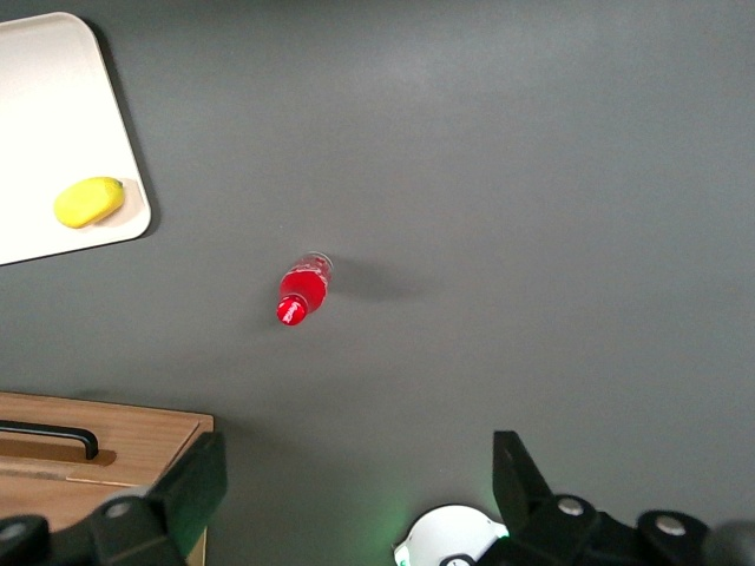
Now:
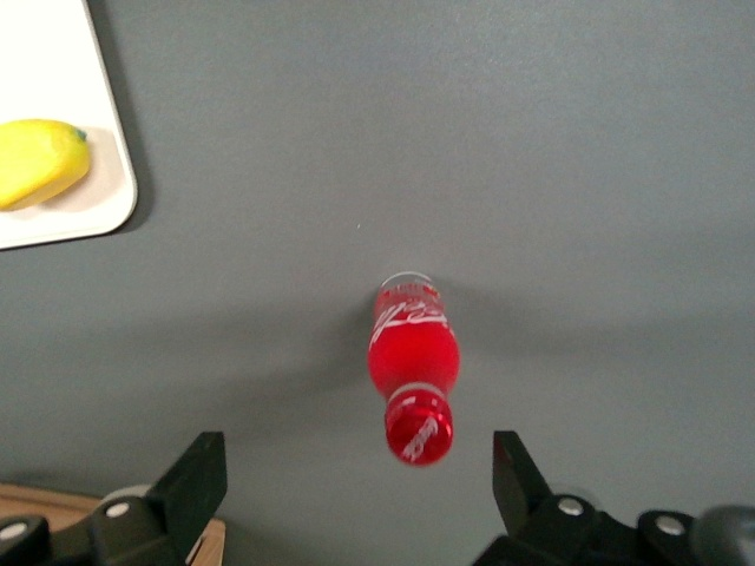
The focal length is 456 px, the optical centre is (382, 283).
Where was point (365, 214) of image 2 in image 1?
[284, 219]
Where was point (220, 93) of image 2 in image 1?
[196, 155]
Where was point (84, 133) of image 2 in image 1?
[120, 182]
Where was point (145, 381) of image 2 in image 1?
[159, 327]
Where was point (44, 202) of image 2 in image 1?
[96, 222]
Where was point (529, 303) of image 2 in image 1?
[385, 267]
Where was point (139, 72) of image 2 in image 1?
[150, 146]
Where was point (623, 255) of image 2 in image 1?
[437, 235]
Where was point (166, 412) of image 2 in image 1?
[173, 346]
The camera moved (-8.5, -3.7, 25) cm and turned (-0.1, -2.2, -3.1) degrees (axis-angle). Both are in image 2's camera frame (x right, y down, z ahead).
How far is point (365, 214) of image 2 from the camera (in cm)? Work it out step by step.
Same point in image 1: (284, 219)
Lens distortion: small
Without the rotation = (284, 219) rotated by (0.1, 2.2, 3.1) degrees = (306, 214)
Parallax in x = 306 - 365 = -59 px
Pixels from centre = 306 - 382 = -76 px
Depth = (focal length × move right - pixels from centre × move ahead) / parallax = (456 × (-8.5) - (-76) × 25) / (-59) = (-3876 - (-1900)) / (-59) = -1976 / (-59) = 33.5 cm
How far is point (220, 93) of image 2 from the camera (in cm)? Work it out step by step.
Same point in image 1: (196, 155)
Lens distortion: small
Without the rotation = (196, 155) rotated by (0.1, 2.2, 3.1) degrees = (223, 147)
Parallax in y = 147 - 93 = 54 px
Pixels from centre = 147 - 283 = -136 px
Depth = (focal length × move down - pixels from centre × move ahead) / parallax = (456 × (-3.7) - (-136) × 25) / 54 = (-1687.2 - (-3400)) / 54 = 1712.8 / 54 = 31.7 cm
